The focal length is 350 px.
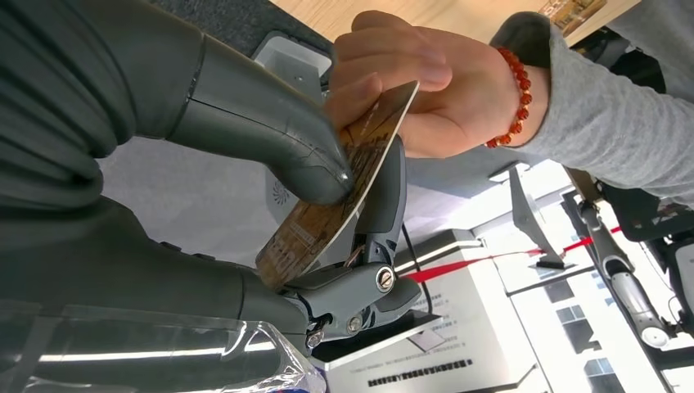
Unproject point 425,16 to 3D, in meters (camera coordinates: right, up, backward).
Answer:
(0.080, 0.186, -0.353)

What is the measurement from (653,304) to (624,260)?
0.717 ft

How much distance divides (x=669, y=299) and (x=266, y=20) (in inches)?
78.59

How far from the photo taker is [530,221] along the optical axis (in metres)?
3.452

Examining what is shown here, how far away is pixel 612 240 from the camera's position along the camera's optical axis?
1.652 meters

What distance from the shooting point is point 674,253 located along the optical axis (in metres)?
1.411

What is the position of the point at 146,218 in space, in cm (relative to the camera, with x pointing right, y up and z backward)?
(-130.2, -11.1, -228.2)

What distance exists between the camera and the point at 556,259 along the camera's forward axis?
3.269m

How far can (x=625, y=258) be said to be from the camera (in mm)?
1575

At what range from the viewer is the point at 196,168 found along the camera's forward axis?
1935mm

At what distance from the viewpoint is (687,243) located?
1372mm

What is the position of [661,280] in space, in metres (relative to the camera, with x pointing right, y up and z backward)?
(1.392, -0.350, -1.539)

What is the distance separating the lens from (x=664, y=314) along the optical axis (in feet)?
5.008

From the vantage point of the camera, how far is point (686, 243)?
1.375 meters

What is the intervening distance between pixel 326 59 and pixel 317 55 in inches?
1.93
